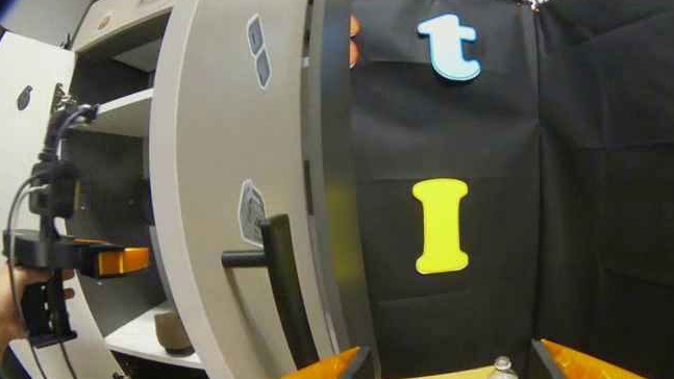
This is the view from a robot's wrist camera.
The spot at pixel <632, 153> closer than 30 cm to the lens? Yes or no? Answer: no
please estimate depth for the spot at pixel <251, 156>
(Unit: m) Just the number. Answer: 0.219
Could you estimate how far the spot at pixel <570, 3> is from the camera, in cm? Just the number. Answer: 72.7
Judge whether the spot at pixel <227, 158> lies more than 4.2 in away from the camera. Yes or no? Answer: yes
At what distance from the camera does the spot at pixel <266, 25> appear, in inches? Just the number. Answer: 9.1
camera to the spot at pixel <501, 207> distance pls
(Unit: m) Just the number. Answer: 0.966
